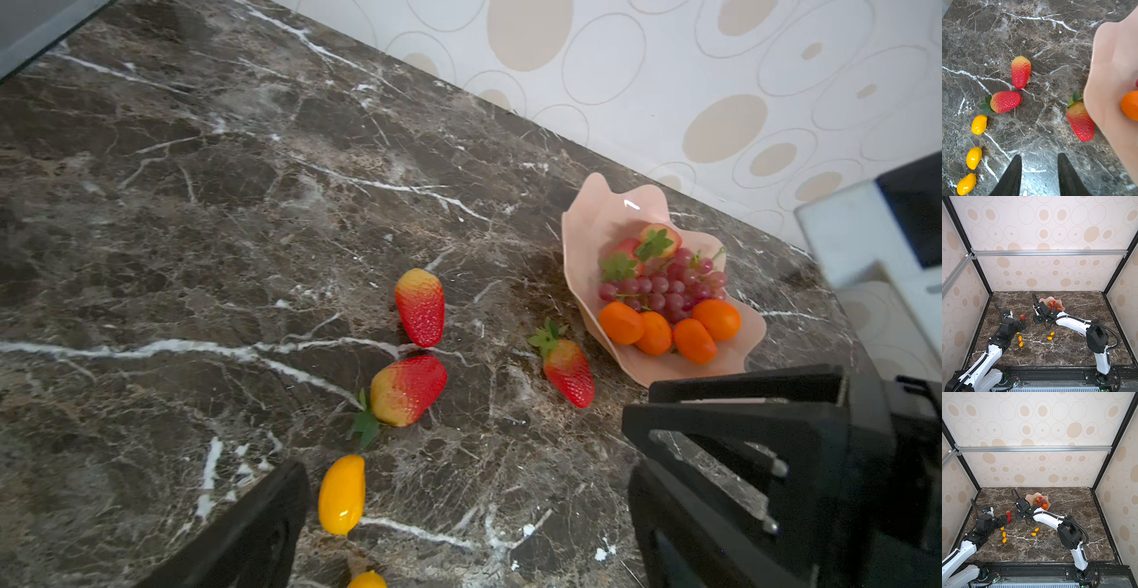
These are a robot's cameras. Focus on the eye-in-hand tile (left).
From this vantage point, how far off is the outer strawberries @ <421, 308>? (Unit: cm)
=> 25.8 centimetres
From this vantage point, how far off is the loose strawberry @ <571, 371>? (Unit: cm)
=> 28.2 centimetres
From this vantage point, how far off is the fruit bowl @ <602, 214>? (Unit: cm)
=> 38.4 centimetres
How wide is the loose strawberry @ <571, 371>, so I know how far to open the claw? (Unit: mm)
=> 36 millimetres
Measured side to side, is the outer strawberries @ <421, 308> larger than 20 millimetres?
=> yes
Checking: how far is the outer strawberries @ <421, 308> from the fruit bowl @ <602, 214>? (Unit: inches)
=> 9.8 inches
